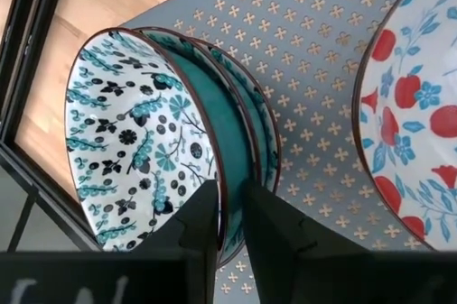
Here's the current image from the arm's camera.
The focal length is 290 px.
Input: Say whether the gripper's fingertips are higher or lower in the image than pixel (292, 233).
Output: Higher.
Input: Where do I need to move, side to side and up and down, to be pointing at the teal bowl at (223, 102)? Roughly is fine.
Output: Left by 3 mm / up by 33 mm.
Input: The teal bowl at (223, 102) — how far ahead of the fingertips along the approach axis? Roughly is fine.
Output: 9 mm.
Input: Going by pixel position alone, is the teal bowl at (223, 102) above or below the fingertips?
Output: Above.
